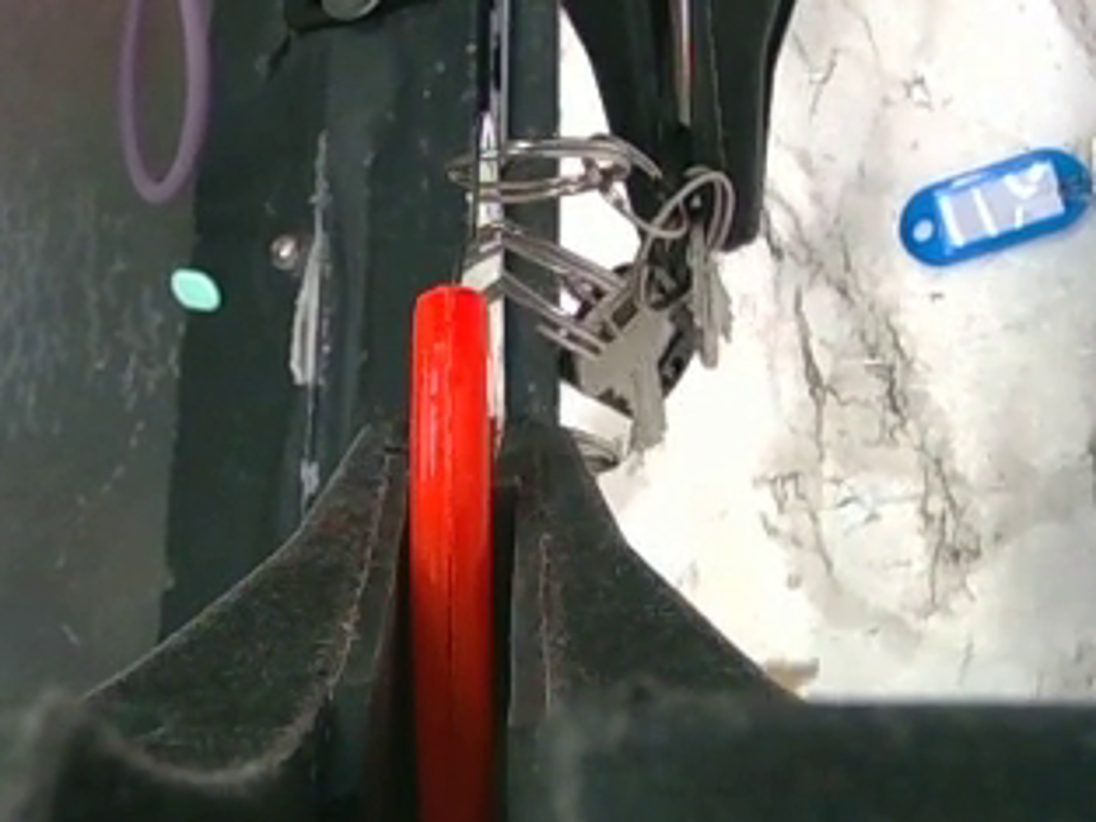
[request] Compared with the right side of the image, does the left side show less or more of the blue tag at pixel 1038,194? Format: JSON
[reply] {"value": "less"}
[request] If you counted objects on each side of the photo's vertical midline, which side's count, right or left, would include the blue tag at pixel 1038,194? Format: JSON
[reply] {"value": "right"}
